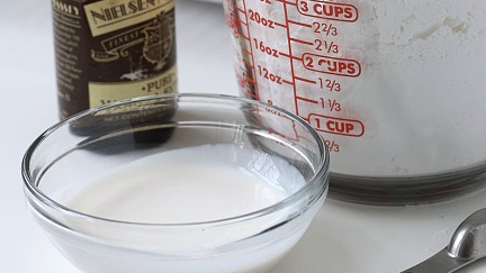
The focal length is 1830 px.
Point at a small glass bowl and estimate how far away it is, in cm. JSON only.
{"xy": [177, 191], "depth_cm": 67.9}
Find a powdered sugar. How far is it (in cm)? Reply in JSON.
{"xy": [403, 48], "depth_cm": 68.4}
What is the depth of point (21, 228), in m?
0.697
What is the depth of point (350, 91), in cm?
69.2
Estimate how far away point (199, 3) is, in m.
0.911
